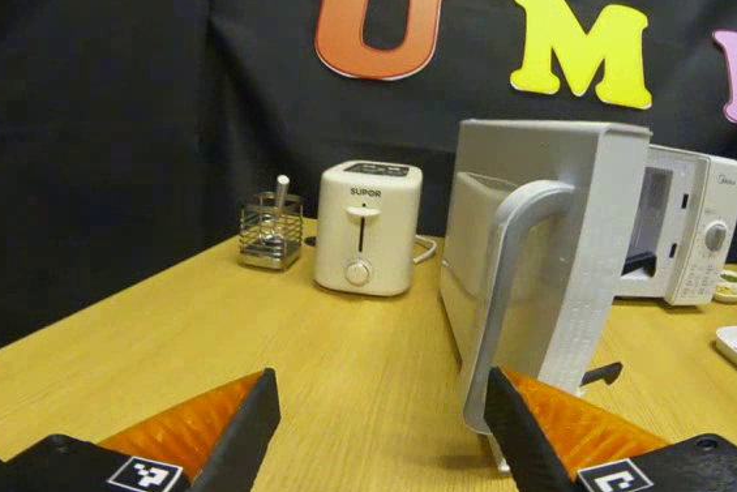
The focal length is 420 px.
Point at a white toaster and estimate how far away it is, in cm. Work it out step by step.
Pixel: (371, 189)
Edge pixels: (318, 222), (415, 232)
Apparent size = sqrt((415 - 318)**2 + (232 - 222)**2) = 98 px
Actual size ~ 11.9 cm
Distance from the camera = focal length * actual size / apparent size = 420 * 11.9 / 98 = 51.0 cm
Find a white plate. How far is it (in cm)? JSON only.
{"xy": [736, 336], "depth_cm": 38.3}
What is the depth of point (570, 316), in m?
0.179
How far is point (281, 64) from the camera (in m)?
0.880
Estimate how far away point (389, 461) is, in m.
0.230
